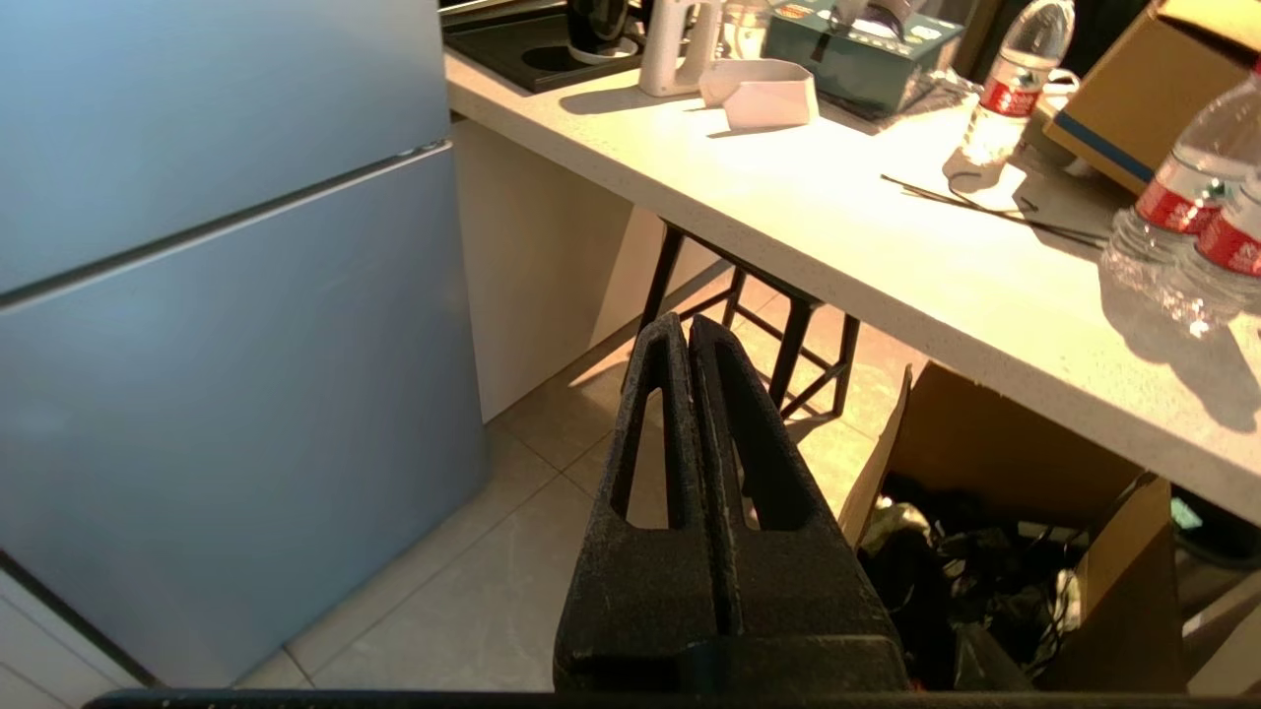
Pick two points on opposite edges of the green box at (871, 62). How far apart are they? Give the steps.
Real size: about 22.0 cm
Edges: (765, 45), (931, 72)
Size in pixels = sqrt((931 - 765)^2 + (72 - 45)^2) = 168 px
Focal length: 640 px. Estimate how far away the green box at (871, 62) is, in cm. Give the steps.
Distance from the camera = focal length * real size / size in pixels = 640 * 22.0 / 168 = 83.8 cm
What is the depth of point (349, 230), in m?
0.765
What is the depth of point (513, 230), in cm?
110.2
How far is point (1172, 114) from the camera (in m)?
0.625
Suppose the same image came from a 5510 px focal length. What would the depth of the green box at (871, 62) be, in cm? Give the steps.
Distance from the camera = focal length * real size / size in pixels = 5510 * 22.0 / 168 = 721.5 cm
